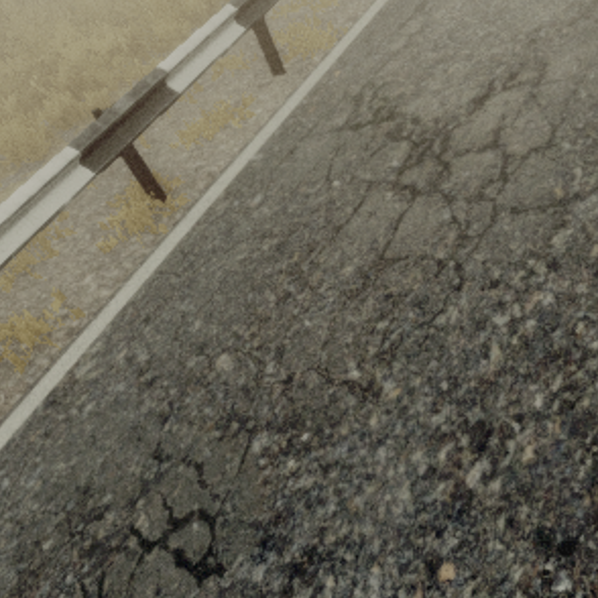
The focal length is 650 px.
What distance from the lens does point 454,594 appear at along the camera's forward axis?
2.66 m

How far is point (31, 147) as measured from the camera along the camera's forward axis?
7146 mm

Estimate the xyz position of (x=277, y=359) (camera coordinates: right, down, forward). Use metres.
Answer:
(-0.09, 0.33, 3.91)

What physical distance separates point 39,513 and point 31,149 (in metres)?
4.42

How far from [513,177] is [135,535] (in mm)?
3015

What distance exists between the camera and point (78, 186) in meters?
4.88

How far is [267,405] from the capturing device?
370 centimetres

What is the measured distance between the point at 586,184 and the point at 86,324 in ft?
11.7

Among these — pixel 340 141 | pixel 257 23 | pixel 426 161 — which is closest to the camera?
pixel 426 161

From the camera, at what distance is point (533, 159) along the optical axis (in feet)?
13.8

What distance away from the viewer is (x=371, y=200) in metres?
4.57

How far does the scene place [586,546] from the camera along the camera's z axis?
8.36 feet

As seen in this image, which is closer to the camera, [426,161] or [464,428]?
[464,428]

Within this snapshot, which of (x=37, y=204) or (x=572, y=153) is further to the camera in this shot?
(x=37, y=204)

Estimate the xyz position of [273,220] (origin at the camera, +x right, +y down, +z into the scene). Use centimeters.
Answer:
(-15, -59, 485)

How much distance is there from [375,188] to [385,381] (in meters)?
1.71

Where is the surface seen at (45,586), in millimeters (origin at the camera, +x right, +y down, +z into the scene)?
(-1151, 1352, 3525)

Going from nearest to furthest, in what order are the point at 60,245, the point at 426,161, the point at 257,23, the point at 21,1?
the point at 426,161 < the point at 60,245 < the point at 257,23 < the point at 21,1

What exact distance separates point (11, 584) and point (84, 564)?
0.39 metres

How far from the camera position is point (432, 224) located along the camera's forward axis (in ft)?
13.6

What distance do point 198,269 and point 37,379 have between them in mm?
1233

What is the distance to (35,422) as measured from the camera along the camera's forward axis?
4397 mm
